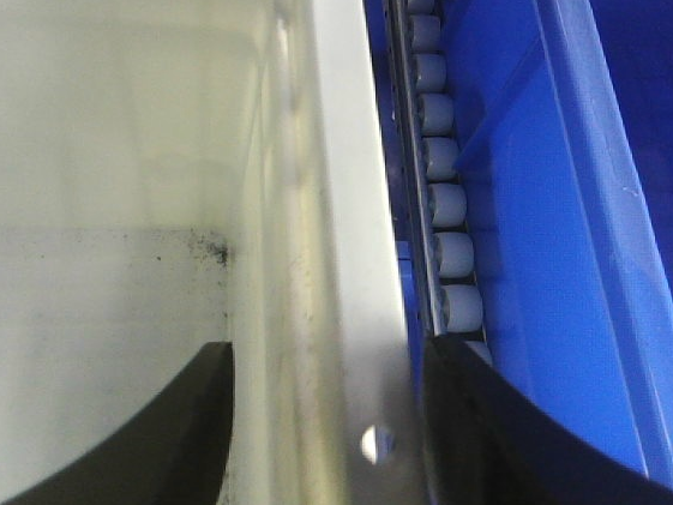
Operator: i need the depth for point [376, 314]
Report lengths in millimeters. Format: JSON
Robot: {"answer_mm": 128}
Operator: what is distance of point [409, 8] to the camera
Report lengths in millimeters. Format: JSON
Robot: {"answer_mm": 478}
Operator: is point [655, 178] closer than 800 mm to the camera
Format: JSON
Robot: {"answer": true}
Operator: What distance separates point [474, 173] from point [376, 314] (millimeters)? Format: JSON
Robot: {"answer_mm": 293}
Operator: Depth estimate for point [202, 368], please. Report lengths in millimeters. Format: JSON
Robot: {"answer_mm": 109}
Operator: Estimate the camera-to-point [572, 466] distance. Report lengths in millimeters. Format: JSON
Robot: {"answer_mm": 82}
